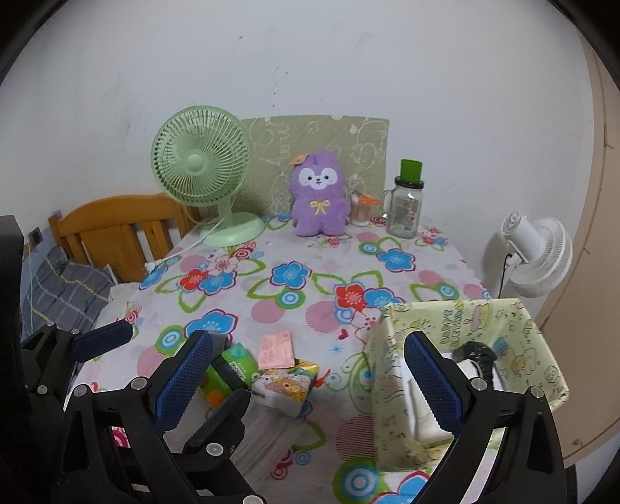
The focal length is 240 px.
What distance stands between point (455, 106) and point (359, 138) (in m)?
0.319

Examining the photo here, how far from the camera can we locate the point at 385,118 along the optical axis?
0.527 metres

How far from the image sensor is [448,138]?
1.742 ft

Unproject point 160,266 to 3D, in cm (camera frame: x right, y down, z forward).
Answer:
(-34.1, 0.3, 47.7)

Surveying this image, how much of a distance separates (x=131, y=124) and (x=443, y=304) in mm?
926

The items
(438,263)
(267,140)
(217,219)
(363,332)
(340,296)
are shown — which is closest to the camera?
(363,332)

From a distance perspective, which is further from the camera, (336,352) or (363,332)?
(363,332)

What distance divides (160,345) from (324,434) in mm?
267

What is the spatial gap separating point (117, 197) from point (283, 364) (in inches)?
32.77

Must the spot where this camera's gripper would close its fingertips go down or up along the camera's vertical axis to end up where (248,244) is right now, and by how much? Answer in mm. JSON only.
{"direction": "up", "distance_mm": 85}

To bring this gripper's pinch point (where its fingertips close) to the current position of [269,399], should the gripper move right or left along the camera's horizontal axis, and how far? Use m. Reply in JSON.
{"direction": "left", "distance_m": 0.039}

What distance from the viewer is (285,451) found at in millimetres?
189

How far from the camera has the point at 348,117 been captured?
1.750 ft

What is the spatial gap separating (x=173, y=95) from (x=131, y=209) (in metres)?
0.405

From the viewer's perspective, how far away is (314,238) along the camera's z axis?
56.1 centimetres

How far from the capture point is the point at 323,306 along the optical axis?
373 millimetres

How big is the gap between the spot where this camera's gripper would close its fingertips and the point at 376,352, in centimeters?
13.3

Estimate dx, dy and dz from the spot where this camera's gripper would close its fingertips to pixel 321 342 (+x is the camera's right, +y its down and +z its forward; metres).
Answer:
(0.017, 0.068, 0.185)

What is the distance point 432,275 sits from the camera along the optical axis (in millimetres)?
429

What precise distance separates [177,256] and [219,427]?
51.4cm

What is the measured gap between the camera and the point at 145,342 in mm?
302

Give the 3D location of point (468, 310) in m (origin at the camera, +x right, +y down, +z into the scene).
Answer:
(0.182, 0.051, 0.224)

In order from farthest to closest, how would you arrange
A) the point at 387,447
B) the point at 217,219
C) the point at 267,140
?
the point at 217,219 > the point at 267,140 > the point at 387,447

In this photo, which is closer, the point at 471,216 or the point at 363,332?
the point at 363,332

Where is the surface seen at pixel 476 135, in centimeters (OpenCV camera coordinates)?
(50.7, -39.3, 50.6)

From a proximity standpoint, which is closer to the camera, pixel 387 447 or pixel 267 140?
pixel 387 447

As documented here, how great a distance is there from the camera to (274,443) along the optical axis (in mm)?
195
